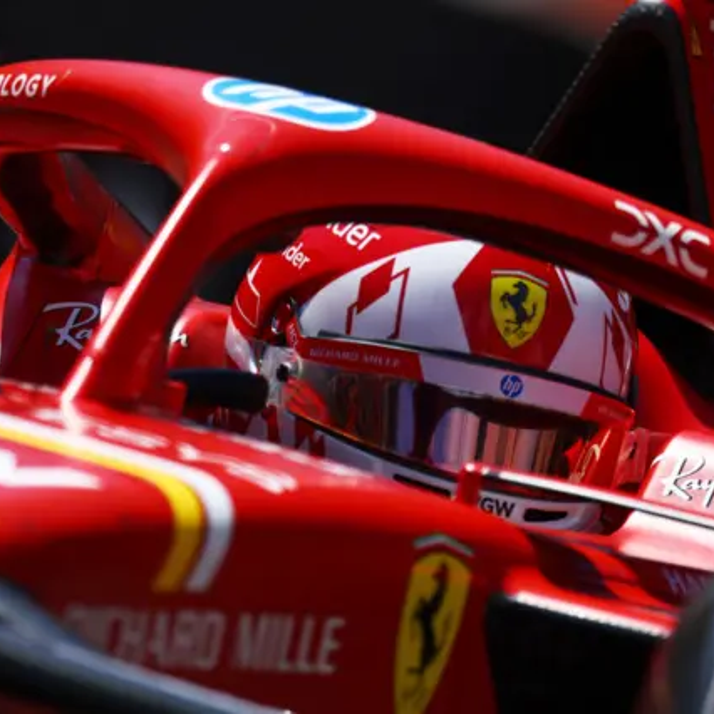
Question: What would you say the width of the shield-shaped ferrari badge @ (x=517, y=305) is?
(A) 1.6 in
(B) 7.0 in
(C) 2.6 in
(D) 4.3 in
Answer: (A)

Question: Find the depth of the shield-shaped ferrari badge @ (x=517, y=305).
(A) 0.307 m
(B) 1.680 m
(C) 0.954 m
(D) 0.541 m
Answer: (B)

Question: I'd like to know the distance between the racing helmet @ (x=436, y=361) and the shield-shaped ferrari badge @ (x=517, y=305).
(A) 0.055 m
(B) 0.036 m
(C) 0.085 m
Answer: (C)

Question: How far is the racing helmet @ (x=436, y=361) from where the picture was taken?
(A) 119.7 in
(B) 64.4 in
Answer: (B)

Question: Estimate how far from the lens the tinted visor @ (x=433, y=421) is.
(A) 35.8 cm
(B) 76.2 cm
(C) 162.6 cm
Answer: (C)

